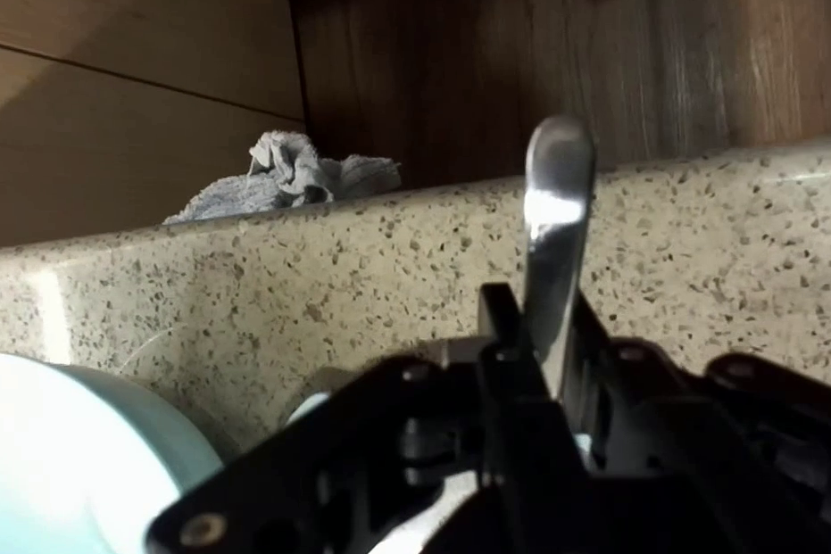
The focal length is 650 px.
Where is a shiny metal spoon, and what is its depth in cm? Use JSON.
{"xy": [559, 157], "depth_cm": 12.6}
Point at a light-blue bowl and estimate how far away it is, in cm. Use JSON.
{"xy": [23, 456], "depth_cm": 29.4}
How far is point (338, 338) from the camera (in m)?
0.286
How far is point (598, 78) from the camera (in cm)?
107.0
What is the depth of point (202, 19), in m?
0.856
